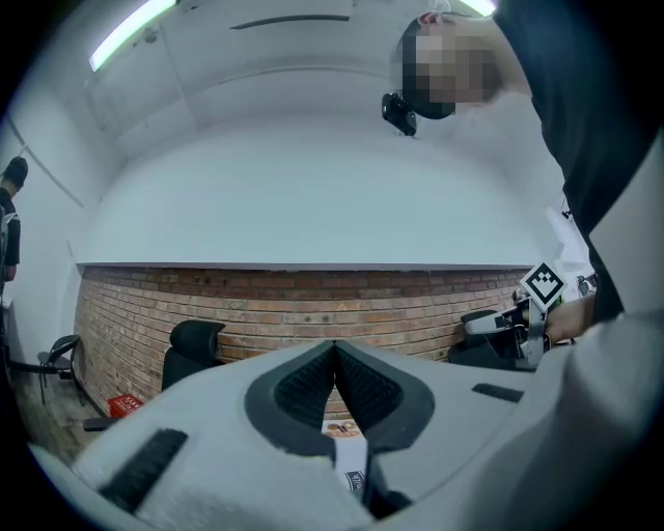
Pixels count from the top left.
Input: What distance separates pixel <275, 134> from pixel <425, 155>? [cm] Digits only.
Output: 129.1
Input: Depth reading at pixel <372, 258>? [cm] Digits only.
Output: 68.7
Input: For the log: distance between pixel <230, 204> and pixel <349, 264>? [cm] Digits only.
Output: 71.7
Input: How far off is pixel <440, 256> from whoever took this picture? [cm] Digits only.
Output: 72.4
Input: How far does the camera sit from pixel <275, 134>? [cm] Digits only.
Output: 102.8
